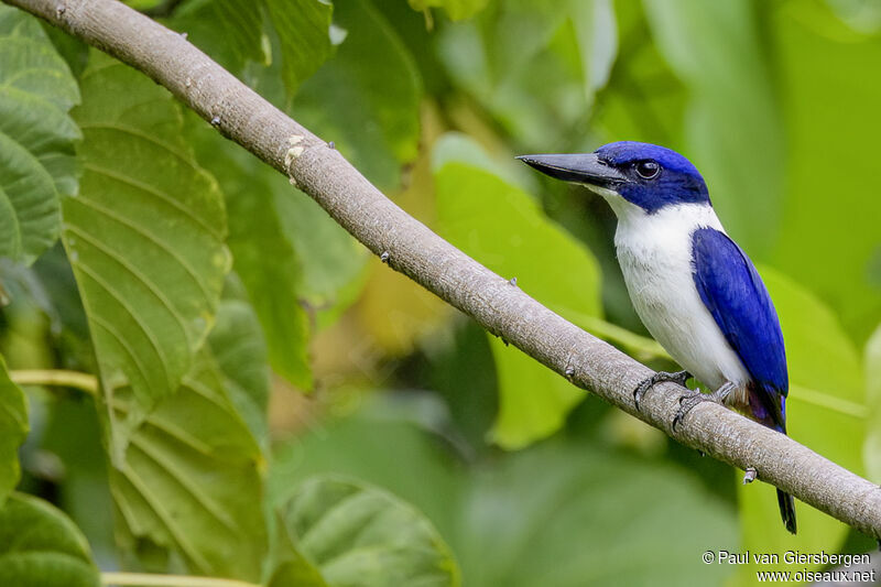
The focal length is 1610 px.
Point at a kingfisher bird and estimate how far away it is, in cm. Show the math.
Pixel: (689, 280)
Endpoints: (607, 144), (795, 528)
Size in the image = sqrt((795 - 607)^2 + (528 - 144)^2) = 428 px
Real size ≈ 16.2 cm
Depth = focal length * real size / size in the image = 1610 * 16.2 / 428 = 60.9 cm
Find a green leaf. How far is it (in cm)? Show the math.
Pixel: (142, 238)
Endpoints: (119, 456), (126, 66)
Size in the image = sqrt((126 - 119)^2 + (456 - 66)^2) = 390 px
Real size ≈ 14.7 cm
Depth = focal length * real size / size in the image = 1610 * 14.7 / 390 = 60.7 cm
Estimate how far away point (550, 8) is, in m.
0.691
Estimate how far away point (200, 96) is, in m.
0.512
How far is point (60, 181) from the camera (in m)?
0.550
